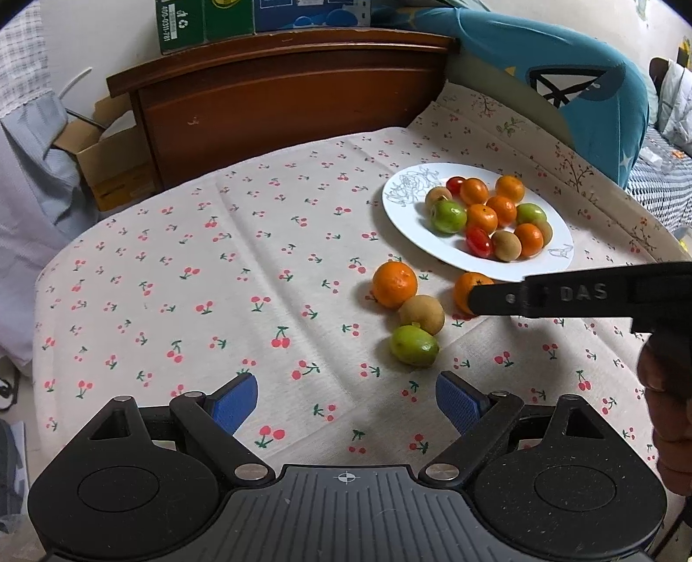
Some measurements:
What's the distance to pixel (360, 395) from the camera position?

Roughly 18.4 centimetres.

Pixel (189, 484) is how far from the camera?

Roughly 4.9 centimetres.

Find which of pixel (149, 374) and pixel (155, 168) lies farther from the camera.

Pixel (155, 168).

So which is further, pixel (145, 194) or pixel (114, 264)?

Pixel (145, 194).

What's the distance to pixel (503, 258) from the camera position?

Roughly 25.2 centimetres.

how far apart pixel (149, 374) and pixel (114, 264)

Roughly 13.8 centimetres.

